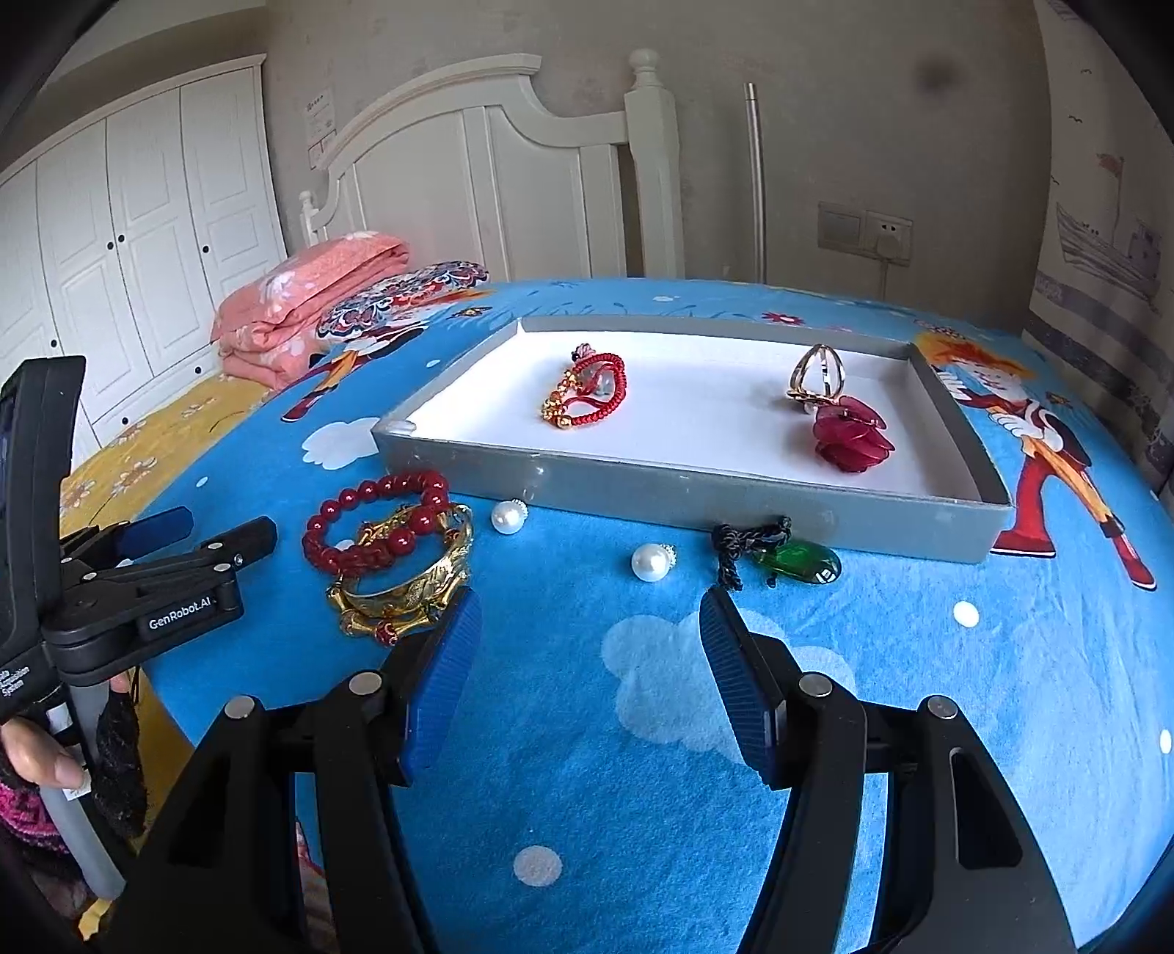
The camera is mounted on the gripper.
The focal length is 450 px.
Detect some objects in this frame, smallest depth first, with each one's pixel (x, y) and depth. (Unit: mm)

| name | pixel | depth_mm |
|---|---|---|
| green pendant | [800, 560] | 149 |
| gold bracelet | [417, 603] | 150 |
| white pearl earring | [651, 563] | 156 |
| red bead bracelet | [359, 559] | 170 |
| dark red flower | [847, 434] | 178 |
| white pearl earring | [508, 517] | 183 |
| gray shallow box | [706, 434] | 227 |
| red bead bracelet | [580, 382] | 279 |
| white wall socket | [841, 228] | 613 |
| pink folded blanket | [263, 332] | 866 |
| white wooden headboard | [464, 160] | 871 |

